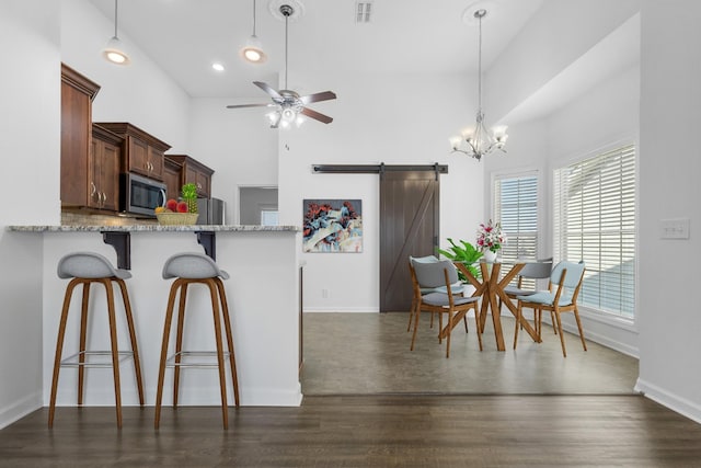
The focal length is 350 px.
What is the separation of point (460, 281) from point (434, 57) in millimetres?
3087

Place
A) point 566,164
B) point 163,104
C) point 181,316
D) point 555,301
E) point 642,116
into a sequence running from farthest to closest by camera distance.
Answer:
1. point 163,104
2. point 566,164
3. point 555,301
4. point 642,116
5. point 181,316

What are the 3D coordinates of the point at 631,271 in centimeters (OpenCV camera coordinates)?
(270, 36, 334)

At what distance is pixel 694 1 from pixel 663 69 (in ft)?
1.22

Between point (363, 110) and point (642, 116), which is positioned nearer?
point (642, 116)

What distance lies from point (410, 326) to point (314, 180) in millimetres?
2500

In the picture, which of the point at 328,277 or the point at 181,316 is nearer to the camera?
the point at 181,316

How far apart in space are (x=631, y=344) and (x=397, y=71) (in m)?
4.36

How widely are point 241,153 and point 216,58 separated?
1.54 meters

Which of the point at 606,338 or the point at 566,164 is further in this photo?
the point at 566,164

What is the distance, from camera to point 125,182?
3.58 meters

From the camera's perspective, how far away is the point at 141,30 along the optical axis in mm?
4137

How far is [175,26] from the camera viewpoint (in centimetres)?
407

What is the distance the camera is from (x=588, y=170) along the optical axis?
3.88 meters

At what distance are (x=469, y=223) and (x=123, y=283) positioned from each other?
441 cm

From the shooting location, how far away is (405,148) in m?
5.20

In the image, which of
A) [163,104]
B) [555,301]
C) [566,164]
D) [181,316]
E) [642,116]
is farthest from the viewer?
[163,104]

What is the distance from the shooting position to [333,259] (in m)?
5.20

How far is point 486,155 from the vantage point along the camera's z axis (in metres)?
5.10

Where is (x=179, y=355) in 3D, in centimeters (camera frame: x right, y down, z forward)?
(-104, 73, 210)

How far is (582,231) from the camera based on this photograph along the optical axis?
157 inches

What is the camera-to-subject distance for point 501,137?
387cm

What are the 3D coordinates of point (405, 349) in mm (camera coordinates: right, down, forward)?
(534, 1111, 3361)
